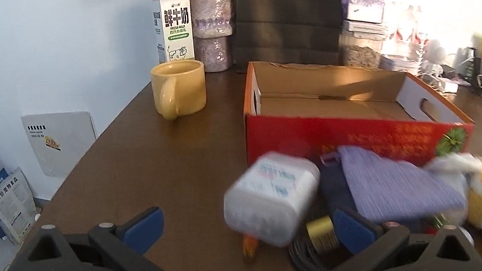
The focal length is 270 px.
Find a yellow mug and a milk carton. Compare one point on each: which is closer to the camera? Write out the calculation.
Yellow mug: pixel (178, 82), depth ≈ 41.5 cm
Milk carton: pixel (172, 11), depth ≈ 52.8 cm
Compare the depths: 41.5 < 52.8
Closer: yellow mug
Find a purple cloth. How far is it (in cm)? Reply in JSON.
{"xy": [389, 191], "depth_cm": 20.3}
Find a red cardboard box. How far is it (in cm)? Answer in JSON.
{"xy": [311, 128], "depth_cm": 29.4}
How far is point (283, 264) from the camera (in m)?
0.210
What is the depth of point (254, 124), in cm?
29.6
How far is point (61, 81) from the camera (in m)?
0.791
